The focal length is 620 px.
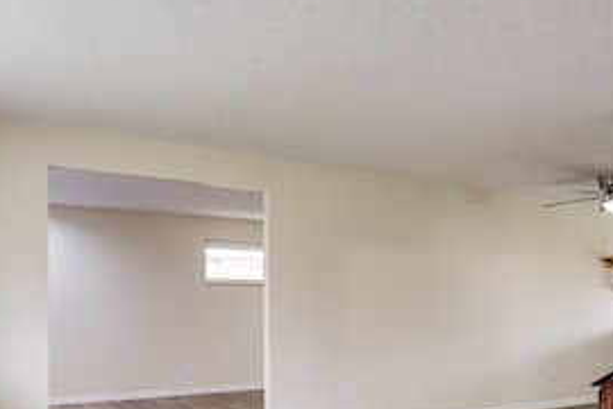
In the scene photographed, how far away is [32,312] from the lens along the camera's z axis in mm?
4256

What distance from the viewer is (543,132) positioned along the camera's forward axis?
4172 mm

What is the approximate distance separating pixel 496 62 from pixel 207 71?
144cm

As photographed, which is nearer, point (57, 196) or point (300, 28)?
point (300, 28)

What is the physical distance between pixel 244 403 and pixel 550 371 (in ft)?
11.4

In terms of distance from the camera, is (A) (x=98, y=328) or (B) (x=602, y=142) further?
(A) (x=98, y=328)

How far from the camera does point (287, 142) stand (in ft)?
15.3

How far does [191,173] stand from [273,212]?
0.69 m

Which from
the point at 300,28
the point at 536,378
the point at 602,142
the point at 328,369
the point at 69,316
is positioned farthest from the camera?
the point at 69,316

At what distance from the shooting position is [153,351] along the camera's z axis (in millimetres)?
7742

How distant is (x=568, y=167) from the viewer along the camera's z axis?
5.06 m

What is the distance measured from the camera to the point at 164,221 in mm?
8058

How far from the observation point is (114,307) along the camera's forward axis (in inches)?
301

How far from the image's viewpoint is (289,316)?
16.6 ft

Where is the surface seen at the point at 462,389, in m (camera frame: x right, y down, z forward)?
(1.52, 1.80, 5.69)

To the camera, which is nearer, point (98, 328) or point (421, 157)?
point (421, 157)

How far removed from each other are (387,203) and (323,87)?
90.4 inches

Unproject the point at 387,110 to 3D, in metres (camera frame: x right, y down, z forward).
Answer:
(0.52, -0.55, 3.86)

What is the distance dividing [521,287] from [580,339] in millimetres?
1048

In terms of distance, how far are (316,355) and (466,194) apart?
2242 millimetres

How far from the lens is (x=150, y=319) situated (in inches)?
307

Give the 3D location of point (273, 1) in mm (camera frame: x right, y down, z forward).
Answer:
(-97, -762, 2606)

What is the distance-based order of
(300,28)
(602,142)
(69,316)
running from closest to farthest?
(300,28)
(602,142)
(69,316)
